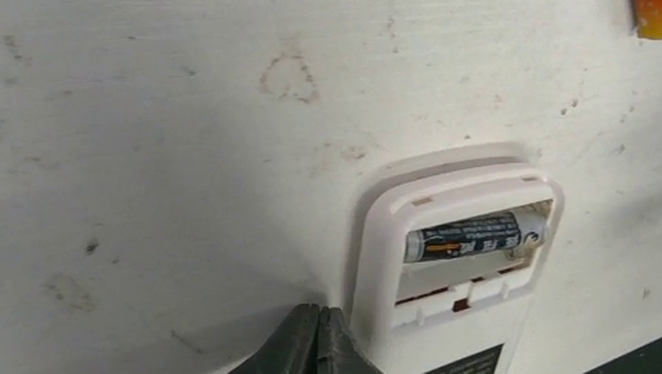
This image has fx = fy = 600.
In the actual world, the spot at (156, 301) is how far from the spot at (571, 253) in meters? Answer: 0.137
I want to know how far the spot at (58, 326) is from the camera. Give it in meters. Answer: 0.117
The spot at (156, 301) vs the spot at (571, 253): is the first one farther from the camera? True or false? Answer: false
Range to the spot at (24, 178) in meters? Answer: 0.101
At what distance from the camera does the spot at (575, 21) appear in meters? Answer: 0.146
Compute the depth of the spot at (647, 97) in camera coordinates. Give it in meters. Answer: 0.175
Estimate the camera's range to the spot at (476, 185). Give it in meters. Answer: 0.144
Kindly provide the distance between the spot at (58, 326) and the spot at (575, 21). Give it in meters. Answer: 0.134
